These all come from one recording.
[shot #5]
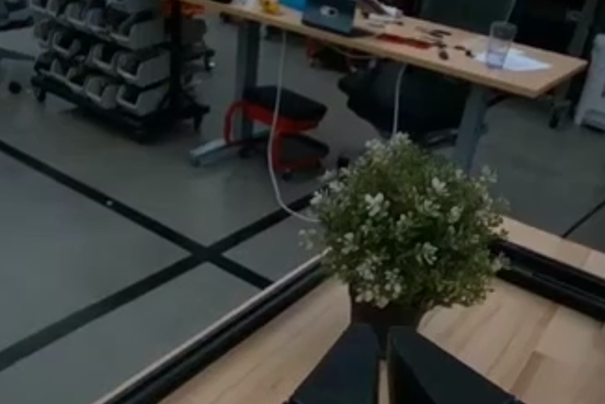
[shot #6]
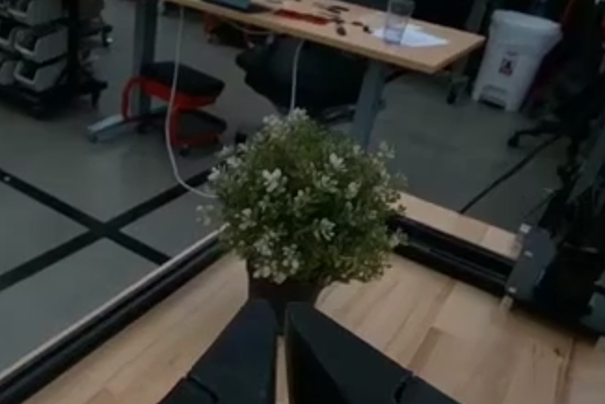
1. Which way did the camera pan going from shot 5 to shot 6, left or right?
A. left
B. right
B.
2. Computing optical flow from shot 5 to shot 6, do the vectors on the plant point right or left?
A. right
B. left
B.
